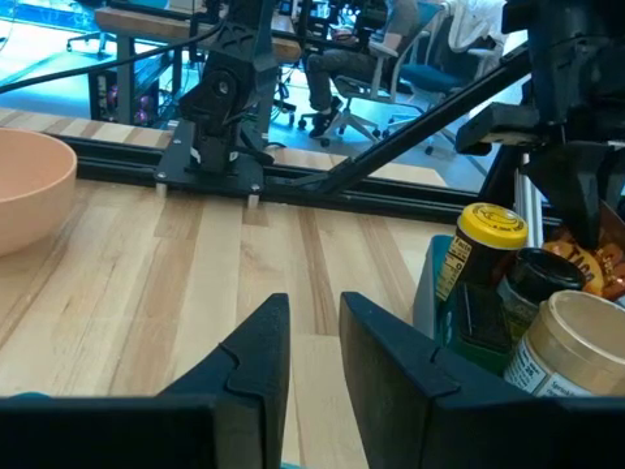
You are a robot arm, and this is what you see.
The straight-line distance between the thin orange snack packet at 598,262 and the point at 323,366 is 21 cm.
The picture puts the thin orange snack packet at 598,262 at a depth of 32 cm.
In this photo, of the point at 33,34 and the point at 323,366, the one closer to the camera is the point at 323,366.
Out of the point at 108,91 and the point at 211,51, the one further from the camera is the point at 108,91.
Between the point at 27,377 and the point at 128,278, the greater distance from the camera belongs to the point at 128,278.
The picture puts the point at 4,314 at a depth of 29 cm.
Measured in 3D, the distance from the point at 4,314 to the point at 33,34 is 520 cm.
